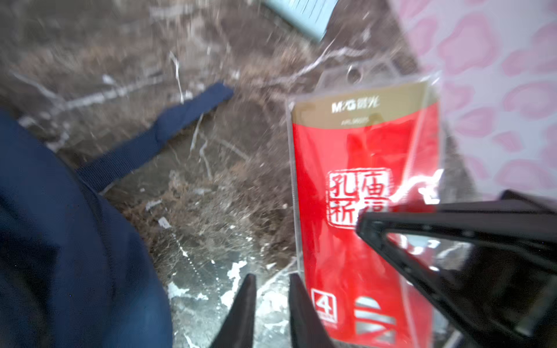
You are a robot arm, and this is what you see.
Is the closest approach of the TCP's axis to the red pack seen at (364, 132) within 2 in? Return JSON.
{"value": false}
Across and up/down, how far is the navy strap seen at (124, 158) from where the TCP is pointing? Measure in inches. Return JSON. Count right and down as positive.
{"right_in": -5.2, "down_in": -0.8}
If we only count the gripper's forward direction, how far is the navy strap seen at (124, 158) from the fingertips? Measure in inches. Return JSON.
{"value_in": 3.9}
